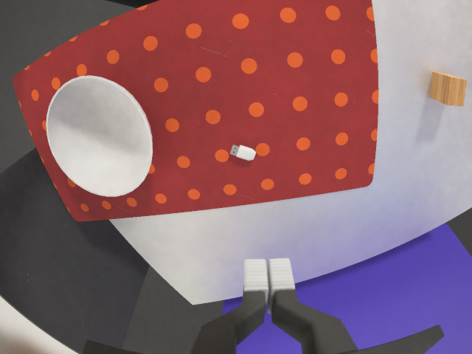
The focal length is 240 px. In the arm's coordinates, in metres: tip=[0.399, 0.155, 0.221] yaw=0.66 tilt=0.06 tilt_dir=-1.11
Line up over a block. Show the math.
Block: pixel (448, 89)
Spot straight below the gripper: (252, 120)
Error right in the picture ≈ 0.269 m
Error up in the picture ≈ 0.073 m
Picture right, in the arm's axes = (cos(yaw), sin(yaw)) = (cos(0.66), sin(0.66)) = (0.790, 0.613)
Picture up, in the arm's axes = (-sin(yaw), cos(yaw)) = (-0.613, 0.790)
Move = error right × picture right + error up × picture up = 0.269 × (0.790, 0.613) + 0.073 × (-0.613, 0.790) = (0.168, 0.223) m
New position = tip + move = (0.399, 0.155) + (0.168, 0.223) = (0.567, 0.378) m
Distance to move = √(0.168² + 0.223²) = 0.279 m
Lined up to begin with (within 0.02 m)? 0.279 ≥ 0.02, so no
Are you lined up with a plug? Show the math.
Plug: pixel (243, 152)
Spot straight below the gripper: (252, 120)
Error right in the picture ≈ -0.013 m
Error up in the picture ≈ -0.042 m
Picture right, in the arm's axes = (cos(yaw), sin(yaw)) = (cos(0.66), sin(0.66)) = (0.790, 0.613)
Picture up, in the arm's axes = (-sin(yaw), cos(yaw)) = (-0.613, 0.790)
Move = error right × picture right + error up × picture up = -0.013 × (0.790, 0.613) + (-0.042) × (-0.613, 0.790) = (0.015, -0.041) m
New position = tip + move = (0.399, 0.155) + (0.015, -0.041) = (0.414, 0.114) m
Distance to move = √(0.015² + (-0.041)²) = 0.044 m
Lined up (within 0.02 m)? 0.044 ≥ 0.02, so no
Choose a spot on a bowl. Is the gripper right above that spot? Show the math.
Bowl: pixel (99, 136)
Spot straight below the gripper: (252, 120)
Error right in the picture ≈ -0.222 m
Error up in the picture ≈ -0.011 m
Picture right, in the arm's axes = (cos(yaw), sin(yaw)) = (cos(0.66), sin(0.66)) = (0.790, 0.613)
Picture up, in the arm's axes = (-sin(yaw), cos(yaw)) = (-0.613, 0.790)
Move = error right × picture right + error up × picture up = -0.222 × (0.790, 0.613) + (-0.011) × (-0.613, 0.790) = (-0.169, -0.145) m
New position = tip + move = (0.399, 0.155) + (-0.169, -0.145) = (0.230, 0.010) m
Distance to move = √((-0.169)² + (-0.145)²) = 0.223 m
Lined up (within 0.02 m)? 0.223 ≥ 0.02, so no
